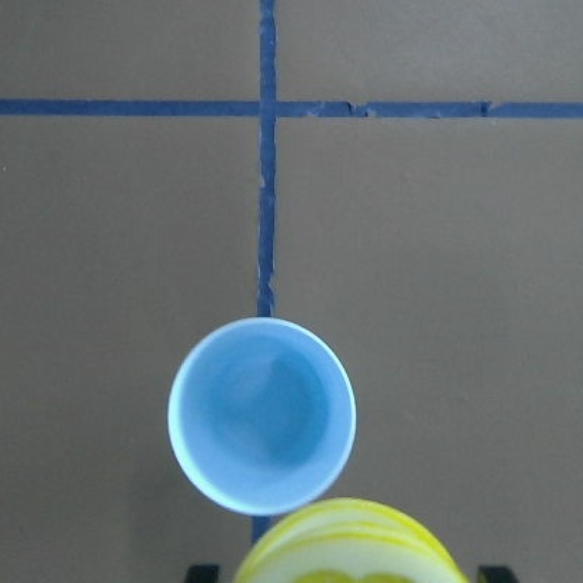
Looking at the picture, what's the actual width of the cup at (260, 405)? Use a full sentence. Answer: Side to side, the width of the cup at (260, 405) is about 7.7 cm.
